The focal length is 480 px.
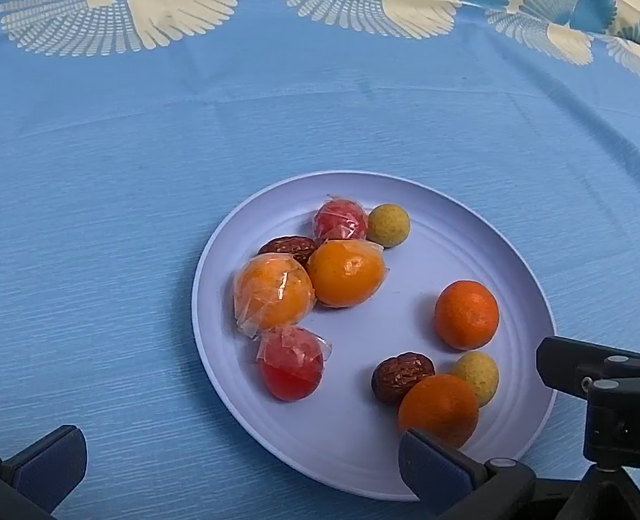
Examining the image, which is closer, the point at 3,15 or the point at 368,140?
the point at 368,140

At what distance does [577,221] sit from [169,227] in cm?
32.0

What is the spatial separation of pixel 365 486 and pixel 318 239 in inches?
5.57

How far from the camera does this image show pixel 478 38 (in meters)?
0.57

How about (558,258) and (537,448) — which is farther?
(558,258)

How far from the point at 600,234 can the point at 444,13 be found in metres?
0.39

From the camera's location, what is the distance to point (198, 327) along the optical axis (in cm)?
21.4

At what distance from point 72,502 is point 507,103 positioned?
50.6 cm

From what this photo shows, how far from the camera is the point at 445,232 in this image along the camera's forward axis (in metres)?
0.31

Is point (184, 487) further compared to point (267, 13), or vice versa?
point (267, 13)

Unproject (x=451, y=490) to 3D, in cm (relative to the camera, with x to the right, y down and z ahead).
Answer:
(3.2, 5.2, 9.9)

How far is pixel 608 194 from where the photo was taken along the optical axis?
1.333 ft

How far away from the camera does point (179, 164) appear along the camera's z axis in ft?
1.05

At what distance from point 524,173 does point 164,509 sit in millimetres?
373

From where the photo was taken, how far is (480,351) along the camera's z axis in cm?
25.9

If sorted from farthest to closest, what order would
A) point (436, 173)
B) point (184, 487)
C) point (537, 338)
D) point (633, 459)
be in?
point (436, 173), point (537, 338), point (184, 487), point (633, 459)

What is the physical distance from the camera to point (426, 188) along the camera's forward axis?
1.003 feet

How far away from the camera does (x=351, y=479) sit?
0.19 m

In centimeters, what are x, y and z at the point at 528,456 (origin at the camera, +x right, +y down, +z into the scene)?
(11.4, 9.9, 22.4)

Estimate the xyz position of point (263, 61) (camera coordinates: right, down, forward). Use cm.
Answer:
(-4.7, -18.6, 42.4)

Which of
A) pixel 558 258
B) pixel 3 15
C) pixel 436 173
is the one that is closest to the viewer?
pixel 558 258

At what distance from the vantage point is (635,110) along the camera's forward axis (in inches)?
22.39

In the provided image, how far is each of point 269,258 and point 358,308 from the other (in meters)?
0.06
